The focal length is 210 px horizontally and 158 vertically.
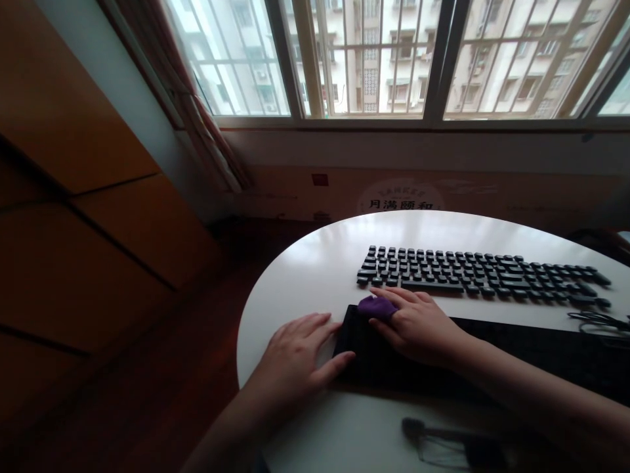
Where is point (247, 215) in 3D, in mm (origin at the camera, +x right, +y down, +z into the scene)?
(-481, -209, 1721)

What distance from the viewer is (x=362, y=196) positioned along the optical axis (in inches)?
54.52

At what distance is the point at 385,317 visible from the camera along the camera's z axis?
0.911 feet

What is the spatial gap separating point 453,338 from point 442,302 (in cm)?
12.4

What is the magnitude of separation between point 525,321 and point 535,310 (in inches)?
1.77

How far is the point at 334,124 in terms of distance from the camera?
117.9 centimetres

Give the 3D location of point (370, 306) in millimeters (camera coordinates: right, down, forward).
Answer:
(85, 144, 313)

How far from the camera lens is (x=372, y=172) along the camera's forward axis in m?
1.257

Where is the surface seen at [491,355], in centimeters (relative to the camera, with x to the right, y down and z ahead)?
(19.2, 17.6, 19.2)

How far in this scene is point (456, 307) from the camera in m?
0.310

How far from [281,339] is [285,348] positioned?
0.025 meters

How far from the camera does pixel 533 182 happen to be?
918 millimetres

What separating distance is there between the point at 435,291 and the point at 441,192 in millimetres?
1110

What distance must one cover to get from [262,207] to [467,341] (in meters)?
1.717

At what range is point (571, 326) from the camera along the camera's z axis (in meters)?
0.235

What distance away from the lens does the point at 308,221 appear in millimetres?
1668

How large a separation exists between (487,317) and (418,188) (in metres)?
1.165

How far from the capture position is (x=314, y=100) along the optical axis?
1.170 metres
